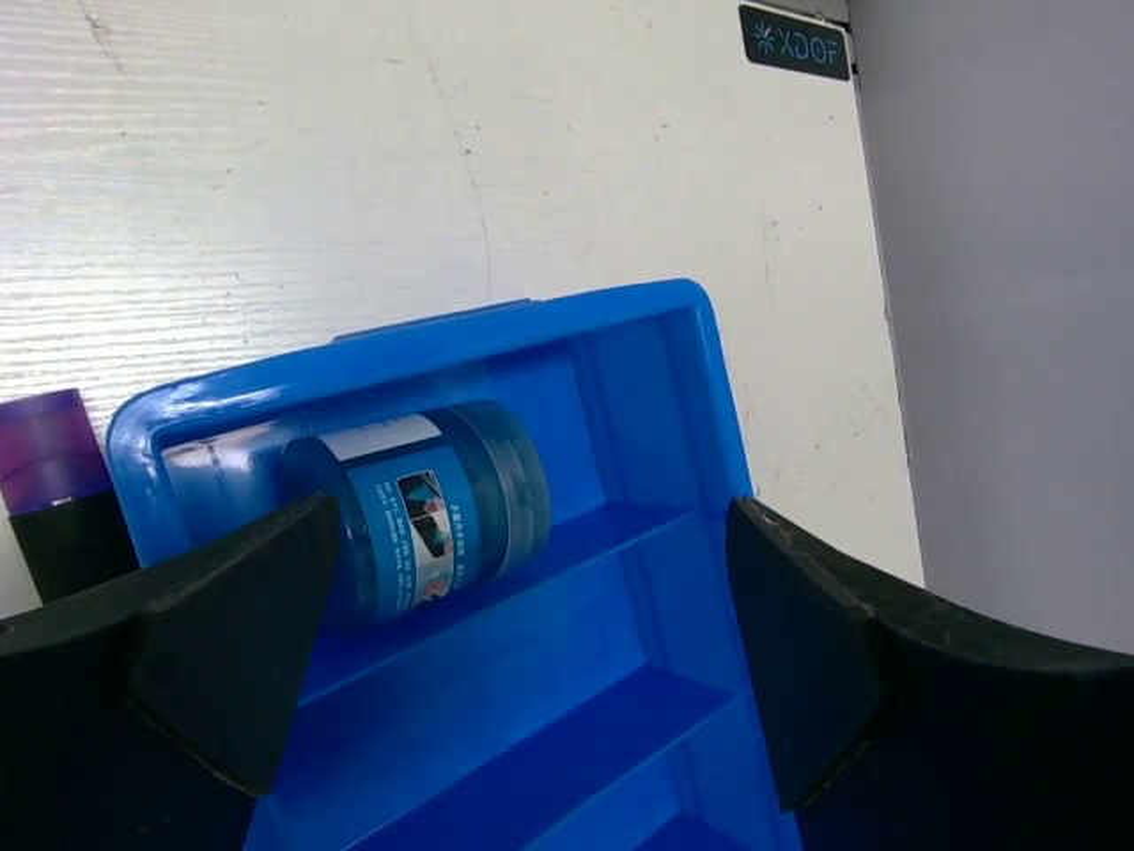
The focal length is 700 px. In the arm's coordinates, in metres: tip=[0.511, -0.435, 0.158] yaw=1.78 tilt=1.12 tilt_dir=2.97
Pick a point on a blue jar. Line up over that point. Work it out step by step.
Blue jar: pixel (443, 497)
Where the gripper would land: (398, 508)
Gap right in the image ≈ 0.014 m
Gap up in the image ≈ 0.003 m
Image right, in the arm's axes = (cos(yaw), sin(yaw)) = (cos(1.78), sin(1.78)) = (-0.208, 0.978)
Image up, in the arm's axes = (-sin(yaw), cos(yaw)) = (-0.978, -0.208)
Move = gap right × image right + gap up × image up = 0.014 × (-0.208, 0.978) + 0.003 × (-0.978, -0.208) = (-0.006, 0.013) m
New position = tip + move = (0.511, -0.435) + (-0.006, 0.013) = (0.505, -0.422) m
Length of the move = √((-0.006)² + 0.013²) = 0.014 m
Lined up before the move (within 0.02 m)? 0.014 < 0.02, so yes
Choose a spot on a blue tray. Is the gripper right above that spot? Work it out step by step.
Blue tray: pixel (560, 704)
Where the gripper would land: (398, 508)
Gap right in the image ≈ 0.108 m
Gap up in the image ≈ -0.087 m
Image right, in the arm's axes = (cos(yaw), sin(yaw)) = (cos(1.78), sin(1.78)) = (-0.208, 0.978)
Image up, in the arm's axes = (-sin(yaw), cos(yaw)) = (-0.978, -0.208)
Move = gap right × image right + gap up × image up = 0.108 × (-0.208, 0.978) + (-0.087) × (-0.978, -0.208) = (0.063, 0.124) m
New position = tip + move = (0.511, -0.435) + (0.063, 0.124) = (0.574, -0.311) m
Length of the move = √(0.063² + 0.124²) = 0.139 m
Lined up (within 0.02 m)? 0.139 ≥ 0.02, so no
